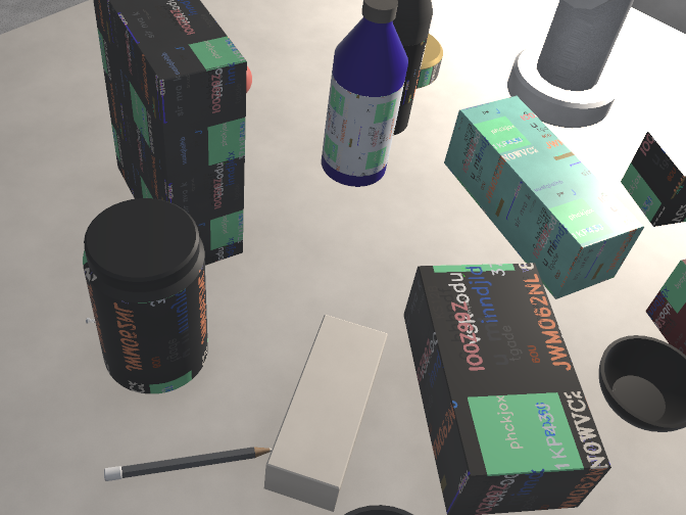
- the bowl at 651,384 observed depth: 25.8 inches
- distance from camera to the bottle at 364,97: 27.4 inches
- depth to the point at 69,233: 27.4 inches
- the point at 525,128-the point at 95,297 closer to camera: The point at 95,297
